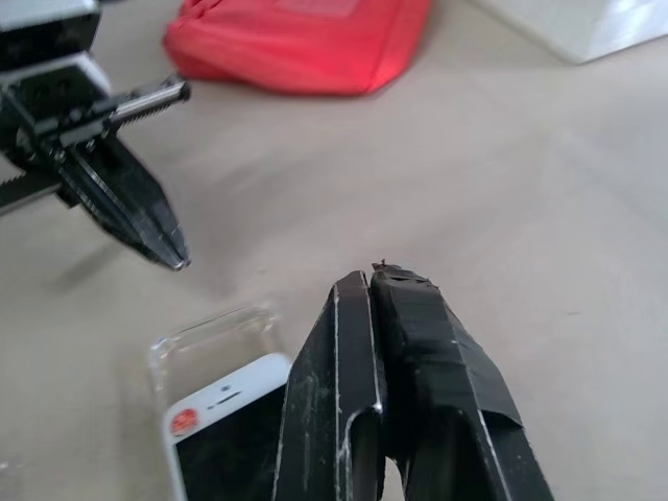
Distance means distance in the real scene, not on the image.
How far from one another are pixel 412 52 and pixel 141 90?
247mm

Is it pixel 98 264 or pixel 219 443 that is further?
pixel 98 264

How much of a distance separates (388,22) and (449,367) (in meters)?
0.327

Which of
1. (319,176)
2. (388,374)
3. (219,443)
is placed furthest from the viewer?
(319,176)

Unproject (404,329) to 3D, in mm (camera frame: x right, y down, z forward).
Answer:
(12, 13, 66)

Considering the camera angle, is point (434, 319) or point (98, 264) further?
point (98, 264)

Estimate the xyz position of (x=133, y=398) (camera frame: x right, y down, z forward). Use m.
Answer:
(-0.088, 0.067, 0.185)

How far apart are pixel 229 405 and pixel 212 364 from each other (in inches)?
1.19

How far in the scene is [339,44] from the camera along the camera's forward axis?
29.8 cm

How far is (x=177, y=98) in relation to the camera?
8.22 inches

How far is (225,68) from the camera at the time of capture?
0.956 feet

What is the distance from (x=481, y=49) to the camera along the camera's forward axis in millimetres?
351

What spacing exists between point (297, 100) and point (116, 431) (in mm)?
256

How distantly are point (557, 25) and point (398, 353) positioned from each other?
331mm

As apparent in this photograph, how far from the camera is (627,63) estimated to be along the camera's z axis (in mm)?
326

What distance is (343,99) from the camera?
32.1 centimetres

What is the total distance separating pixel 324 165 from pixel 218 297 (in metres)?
0.116

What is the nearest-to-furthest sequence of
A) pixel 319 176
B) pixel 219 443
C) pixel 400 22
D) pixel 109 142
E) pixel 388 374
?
pixel 388 374
pixel 219 443
pixel 109 142
pixel 319 176
pixel 400 22

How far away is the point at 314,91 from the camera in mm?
295

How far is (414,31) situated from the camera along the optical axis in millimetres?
327

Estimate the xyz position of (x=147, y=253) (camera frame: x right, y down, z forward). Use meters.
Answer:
(-0.081, 0.001, 0.183)

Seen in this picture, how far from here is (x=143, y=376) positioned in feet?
0.625

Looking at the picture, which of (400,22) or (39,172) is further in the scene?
(400,22)
